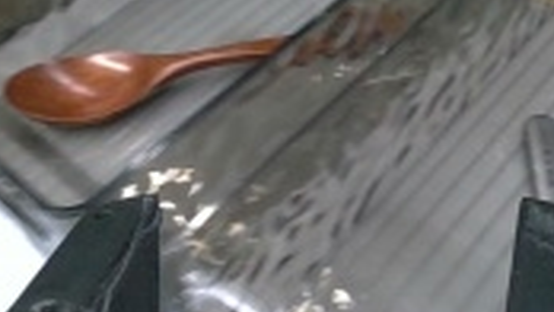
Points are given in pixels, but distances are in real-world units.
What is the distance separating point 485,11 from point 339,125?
0.087 metres

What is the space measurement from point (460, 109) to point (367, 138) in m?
0.069

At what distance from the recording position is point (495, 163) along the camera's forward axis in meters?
0.272

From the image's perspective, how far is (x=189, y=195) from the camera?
20.2cm

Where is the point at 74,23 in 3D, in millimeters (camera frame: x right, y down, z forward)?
(-102, -66, 350)

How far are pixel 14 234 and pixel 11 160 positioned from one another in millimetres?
41

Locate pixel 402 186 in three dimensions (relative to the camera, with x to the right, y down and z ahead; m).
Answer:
(0.049, 0.012, 0.269)

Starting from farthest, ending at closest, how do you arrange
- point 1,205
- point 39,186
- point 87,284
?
point 39,186, point 1,205, point 87,284

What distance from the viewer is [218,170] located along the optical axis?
209 mm

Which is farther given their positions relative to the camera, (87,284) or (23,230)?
(23,230)

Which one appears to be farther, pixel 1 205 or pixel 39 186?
pixel 39 186

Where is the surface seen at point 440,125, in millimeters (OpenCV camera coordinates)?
(65, -12, 277)

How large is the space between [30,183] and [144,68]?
7.0 cm

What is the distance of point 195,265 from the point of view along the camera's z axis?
0.189m

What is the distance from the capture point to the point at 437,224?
0.842 ft

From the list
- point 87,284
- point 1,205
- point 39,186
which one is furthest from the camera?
point 39,186

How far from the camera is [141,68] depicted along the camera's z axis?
12.02 inches

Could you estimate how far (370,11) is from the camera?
0.784ft

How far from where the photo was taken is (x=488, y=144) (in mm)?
279

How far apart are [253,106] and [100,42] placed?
16.1 centimetres

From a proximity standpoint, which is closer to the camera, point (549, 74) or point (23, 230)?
point (23, 230)

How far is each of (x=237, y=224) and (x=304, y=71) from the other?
5.8 cm

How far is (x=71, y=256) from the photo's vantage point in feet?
0.272
